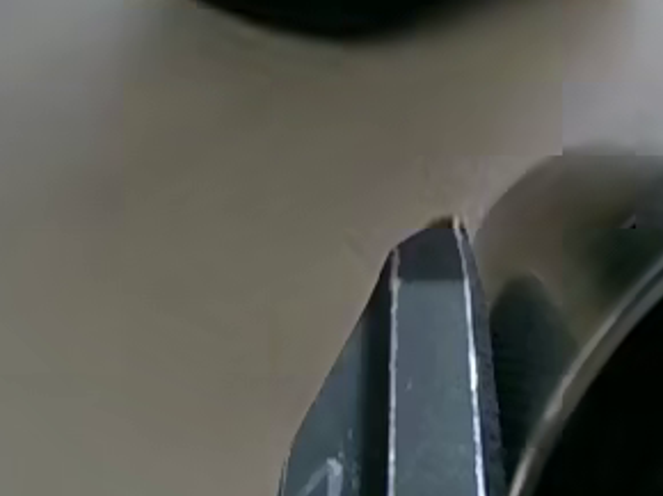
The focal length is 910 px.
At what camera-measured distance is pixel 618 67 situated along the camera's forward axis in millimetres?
195

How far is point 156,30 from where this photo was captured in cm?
21.1

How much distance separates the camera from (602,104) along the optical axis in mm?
192

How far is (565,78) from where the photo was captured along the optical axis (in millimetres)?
196

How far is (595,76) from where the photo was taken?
19.5 centimetres

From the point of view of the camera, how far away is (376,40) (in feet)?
0.677

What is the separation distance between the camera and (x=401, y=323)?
0.228ft
